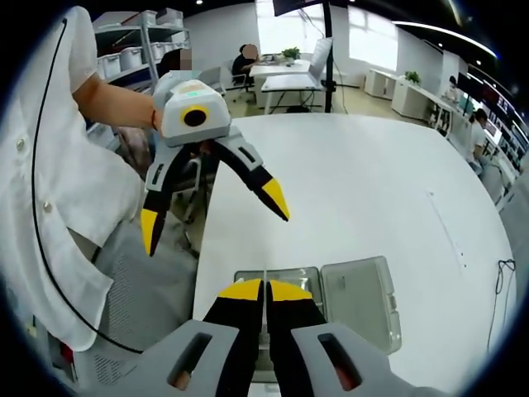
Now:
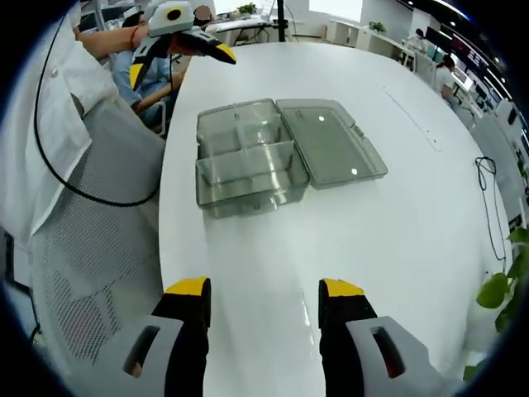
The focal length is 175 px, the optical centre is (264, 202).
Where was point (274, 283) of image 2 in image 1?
out of view
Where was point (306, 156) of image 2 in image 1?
hidden
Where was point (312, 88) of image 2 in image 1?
[361, 213]
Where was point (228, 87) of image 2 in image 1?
hidden
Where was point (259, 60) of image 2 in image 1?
[307, 149]
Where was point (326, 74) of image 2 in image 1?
[377, 183]
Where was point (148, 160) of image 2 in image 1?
[178, 288]
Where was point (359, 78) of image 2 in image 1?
[409, 182]
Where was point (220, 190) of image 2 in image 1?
hidden
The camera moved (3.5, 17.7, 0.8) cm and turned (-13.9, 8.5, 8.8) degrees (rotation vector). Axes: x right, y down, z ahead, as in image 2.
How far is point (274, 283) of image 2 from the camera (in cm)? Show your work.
Match in image 1: out of view, so can't triangulate
Depth by eye ~ 17.1 cm
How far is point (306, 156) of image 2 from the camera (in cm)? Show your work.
Match in image 1: hidden, so can't triangulate
Depth by eye ~ 20.4 cm
